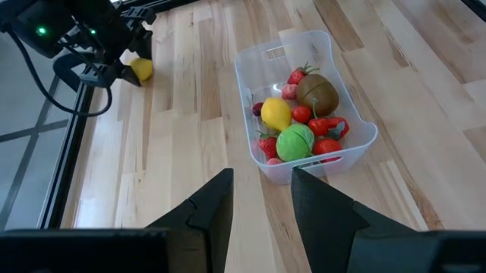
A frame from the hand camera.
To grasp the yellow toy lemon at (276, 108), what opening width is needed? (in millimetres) Roughly 41 mm.
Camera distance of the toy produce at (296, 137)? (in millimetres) Close to 304 mm.
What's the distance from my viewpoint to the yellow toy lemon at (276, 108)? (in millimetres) It's about 345 mm away.
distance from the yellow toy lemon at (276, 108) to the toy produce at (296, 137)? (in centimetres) About 6.1 cm apart.
